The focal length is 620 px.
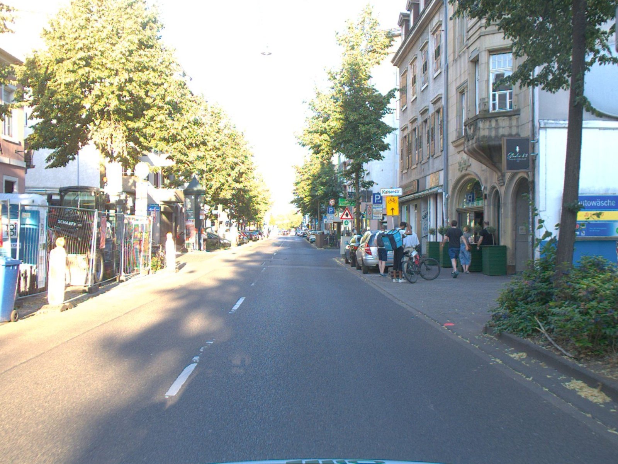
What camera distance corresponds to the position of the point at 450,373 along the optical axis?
273 inches

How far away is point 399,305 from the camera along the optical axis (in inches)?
538

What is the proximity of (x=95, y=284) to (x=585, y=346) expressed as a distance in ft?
40.9

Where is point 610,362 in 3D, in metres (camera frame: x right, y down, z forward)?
(3.20, 1.32, 6.67)

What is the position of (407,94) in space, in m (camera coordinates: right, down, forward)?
(6.07, -8.11, 38.50)

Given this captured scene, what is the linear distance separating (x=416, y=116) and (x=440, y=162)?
597 centimetres

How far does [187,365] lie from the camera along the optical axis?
23.2ft

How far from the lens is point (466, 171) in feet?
85.0

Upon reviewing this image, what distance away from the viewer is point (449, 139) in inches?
1126

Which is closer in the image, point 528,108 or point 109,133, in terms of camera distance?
point 528,108

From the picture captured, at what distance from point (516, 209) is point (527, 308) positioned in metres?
13.4

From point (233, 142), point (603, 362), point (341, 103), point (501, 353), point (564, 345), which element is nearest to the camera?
point (603, 362)

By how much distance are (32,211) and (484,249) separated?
48.7 ft

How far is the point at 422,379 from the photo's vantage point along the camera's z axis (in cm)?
649

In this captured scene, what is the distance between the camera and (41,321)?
35.7ft

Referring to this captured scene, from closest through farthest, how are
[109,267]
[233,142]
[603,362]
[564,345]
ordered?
1. [603,362]
2. [564,345]
3. [109,267]
4. [233,142]

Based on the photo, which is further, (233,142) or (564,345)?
(233,142)

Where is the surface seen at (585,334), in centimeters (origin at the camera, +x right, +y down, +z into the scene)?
(326, 115, 741)

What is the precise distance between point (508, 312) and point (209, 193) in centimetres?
4487

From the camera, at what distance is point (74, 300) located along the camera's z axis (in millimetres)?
14117

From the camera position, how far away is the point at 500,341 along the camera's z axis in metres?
8.83

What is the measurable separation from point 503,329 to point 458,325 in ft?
4.88
